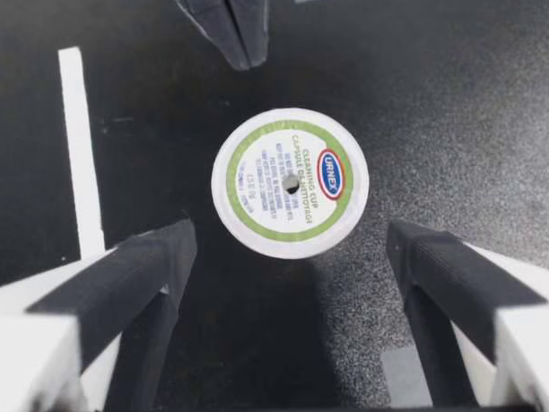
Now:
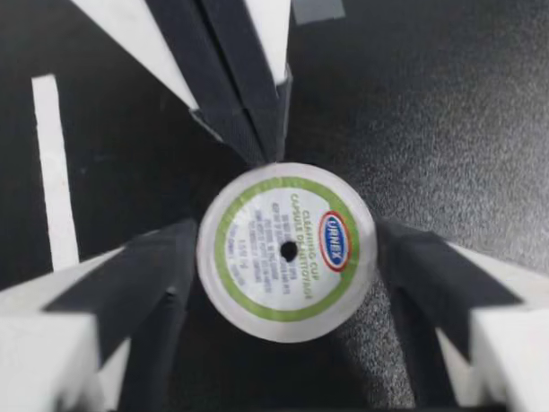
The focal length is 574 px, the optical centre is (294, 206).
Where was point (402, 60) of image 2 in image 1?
[390, 33]
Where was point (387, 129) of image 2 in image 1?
[377, 94]
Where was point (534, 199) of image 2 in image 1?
[508, 154]
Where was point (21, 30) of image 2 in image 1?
[49, 8]
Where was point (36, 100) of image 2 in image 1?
[62, 72]
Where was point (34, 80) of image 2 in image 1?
[60, 53]
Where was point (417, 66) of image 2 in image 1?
[403, 39]
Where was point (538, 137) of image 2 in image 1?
[511, 100]
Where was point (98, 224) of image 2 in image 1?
[117, 178]
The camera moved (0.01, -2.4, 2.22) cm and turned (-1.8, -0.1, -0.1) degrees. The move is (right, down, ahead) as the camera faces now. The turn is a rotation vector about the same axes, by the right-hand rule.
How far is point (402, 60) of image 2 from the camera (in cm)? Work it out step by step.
Same point in image 1: (390, 33)
Lens distortion: small
Without the rotation = (390, 33) rotated by (1.8, 0.1, 0.1) degrees = (392, 13)
Disparity in y = 13 - 60 = -47 px
Pixels from centre = 13 - 206 = -193 px
Depth = (focal length * move down - pixels from centre * move ahead) / disparity = (574 * (-2.4) - (-193) * 2.22) / (-47) = (-1377.6 - (-428.46)) / (-47) = -949.14 / (-47) = 20.2 cm
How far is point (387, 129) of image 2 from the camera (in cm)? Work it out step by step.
Same point in image 1: (377, 94)
Lens distortion: small
Without the rotation = (377, 94) rotated by (1.8, 0.1, 0.1) degrees = (379, 75)
Disparity in y = 75 - 129 = -54 px
Pixels from centre = 75 - 206 = -131 px
Depth = (focal length * move down - pixels from centre * move ahead) / disparity = (574 * (-2.4) - (-131) * 2.22) / (-54) = (-1377.6 - (-290.82)) / (-54) = -1086.78 / (-54) = 20.1 cm
